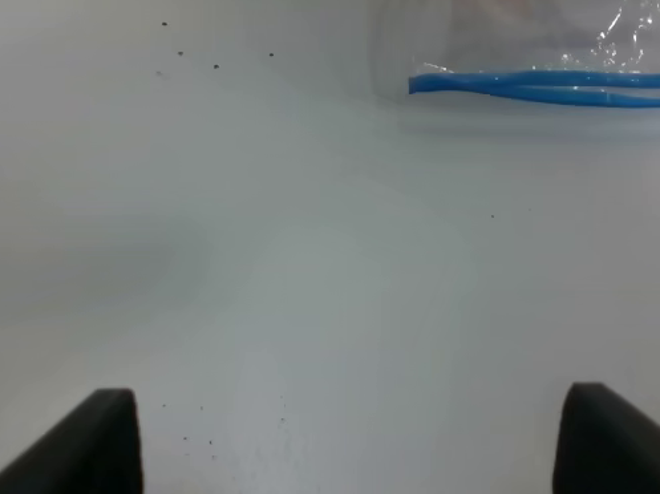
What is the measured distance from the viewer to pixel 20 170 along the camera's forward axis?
0.429 m

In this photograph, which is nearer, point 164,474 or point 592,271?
point 164,474

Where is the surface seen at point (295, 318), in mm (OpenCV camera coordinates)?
(-17, 34, 388)

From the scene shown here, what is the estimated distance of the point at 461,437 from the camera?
35.9 centimetres

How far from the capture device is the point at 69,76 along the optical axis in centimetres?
46.5

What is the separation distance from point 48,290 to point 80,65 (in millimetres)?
148

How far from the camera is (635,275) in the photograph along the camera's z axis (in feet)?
1.333

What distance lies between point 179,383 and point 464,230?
0.534ft

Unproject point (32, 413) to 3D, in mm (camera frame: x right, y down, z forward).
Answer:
(-132, 74, 360)

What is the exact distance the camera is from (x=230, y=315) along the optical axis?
15.27 inches

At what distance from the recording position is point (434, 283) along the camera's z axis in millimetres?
400

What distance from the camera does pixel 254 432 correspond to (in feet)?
1.174

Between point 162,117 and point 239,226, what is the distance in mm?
86

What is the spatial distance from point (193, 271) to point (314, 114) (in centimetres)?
11.9

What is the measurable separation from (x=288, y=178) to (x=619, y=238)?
6.88 inches

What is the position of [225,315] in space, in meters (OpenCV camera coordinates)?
(-0.051, 0.033, 0.388)

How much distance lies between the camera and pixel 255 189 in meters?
0.427

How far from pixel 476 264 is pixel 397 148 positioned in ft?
0.271

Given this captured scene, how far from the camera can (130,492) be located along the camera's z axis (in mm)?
118

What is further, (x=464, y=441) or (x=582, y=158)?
(x=582, y=158)
